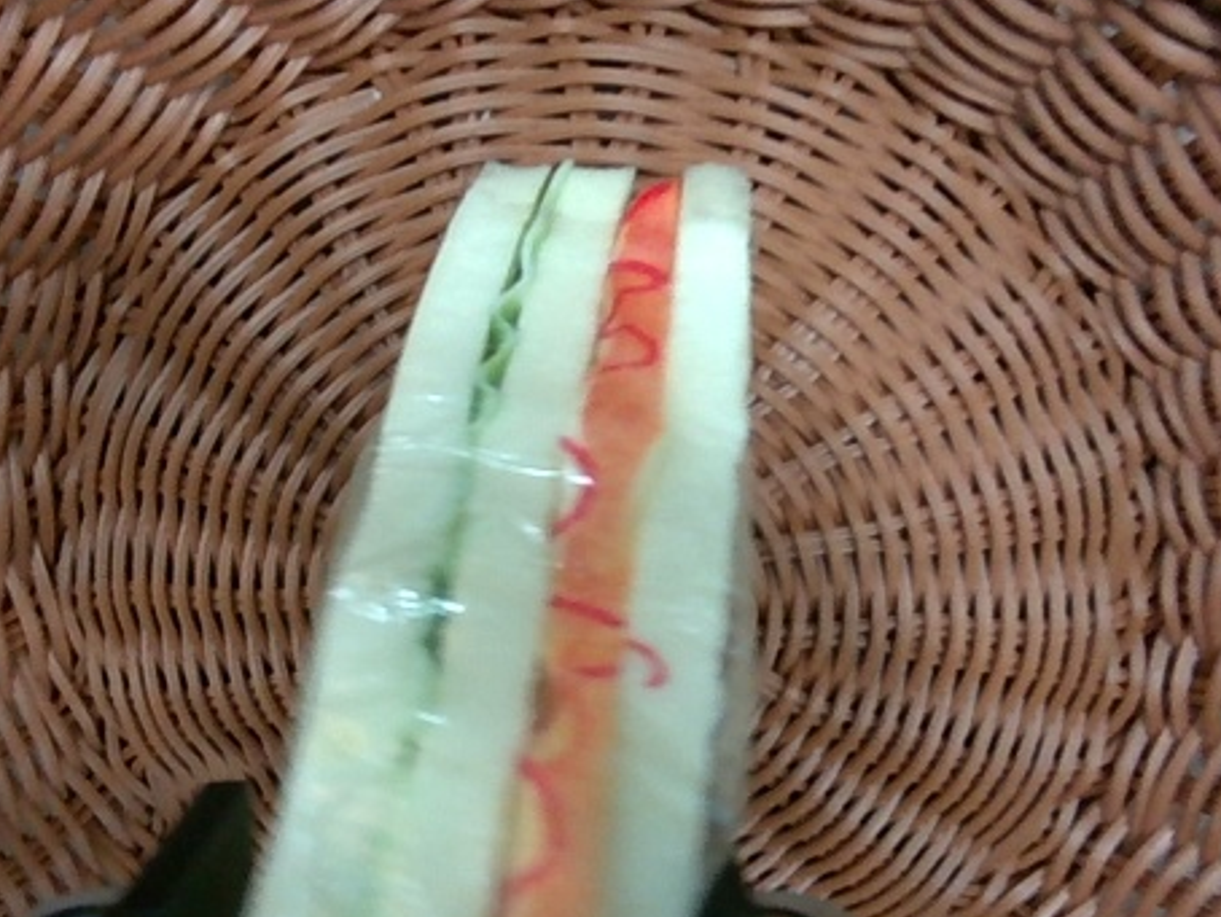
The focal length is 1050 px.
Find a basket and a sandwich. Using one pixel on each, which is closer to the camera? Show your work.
Basket: pixel (79, 369), depth ≈ 20.8 cm
Sandwich: pixel (533, 644), depth ≈ 12.7 cm
Comparison: 12.7 < 20.8
Closer to the camera: sandwich
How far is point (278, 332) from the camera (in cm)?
20.2
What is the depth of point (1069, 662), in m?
0.203
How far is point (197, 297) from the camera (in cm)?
20.3
